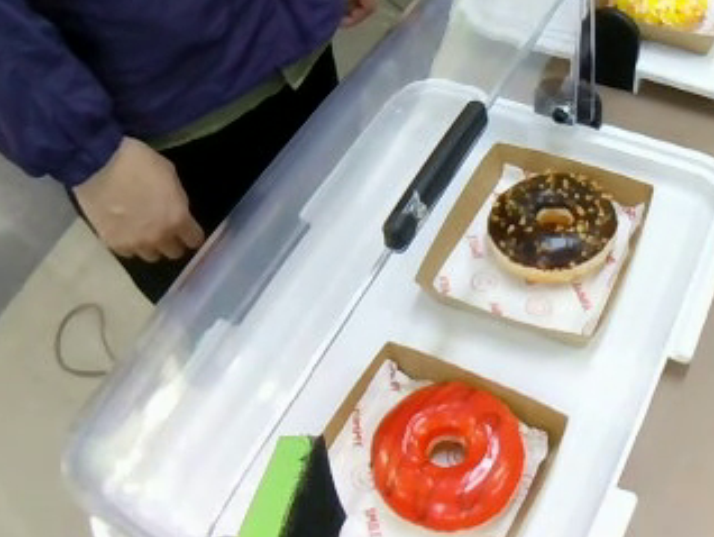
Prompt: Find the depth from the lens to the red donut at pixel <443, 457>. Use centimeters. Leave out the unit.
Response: 48.0

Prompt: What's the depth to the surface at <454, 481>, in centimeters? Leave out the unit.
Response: 45.7

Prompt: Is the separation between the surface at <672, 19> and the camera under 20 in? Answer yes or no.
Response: No.

